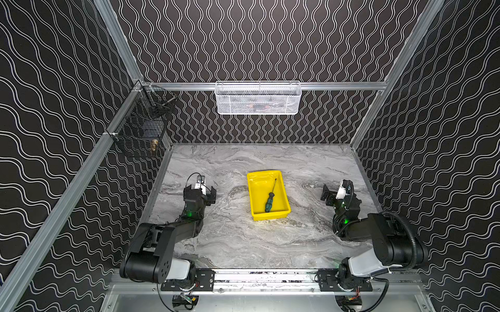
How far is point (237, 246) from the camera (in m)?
0.846
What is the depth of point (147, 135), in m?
0.858
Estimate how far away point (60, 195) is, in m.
0.549
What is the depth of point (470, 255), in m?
0.578
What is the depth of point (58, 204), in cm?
53.5
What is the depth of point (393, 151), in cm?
91.2
